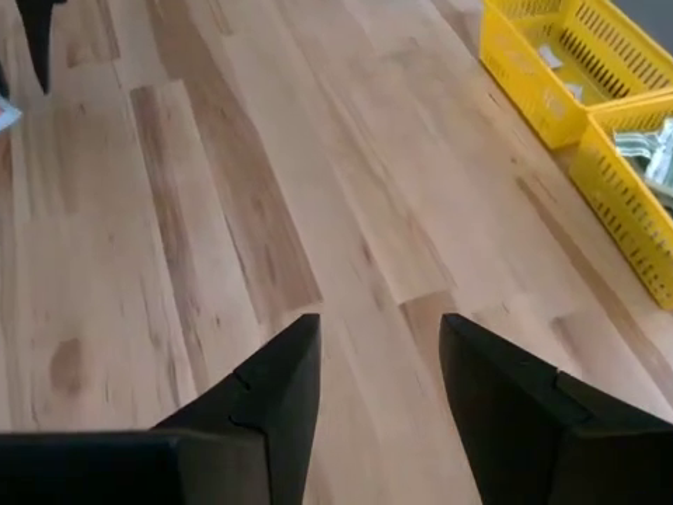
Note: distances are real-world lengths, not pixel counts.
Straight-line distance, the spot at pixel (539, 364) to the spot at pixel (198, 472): 0.060 m.
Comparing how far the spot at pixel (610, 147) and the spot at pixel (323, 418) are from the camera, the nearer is the spot at pixel (323, 418).
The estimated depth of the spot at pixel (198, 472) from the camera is 0.039 m.
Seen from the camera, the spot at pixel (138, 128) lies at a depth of 0.357 m.
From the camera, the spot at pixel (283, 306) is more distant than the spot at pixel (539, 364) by 0.214 m.
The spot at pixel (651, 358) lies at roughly 0.289 m from the camera.
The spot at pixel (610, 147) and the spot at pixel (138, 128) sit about 0.347 m from each other.
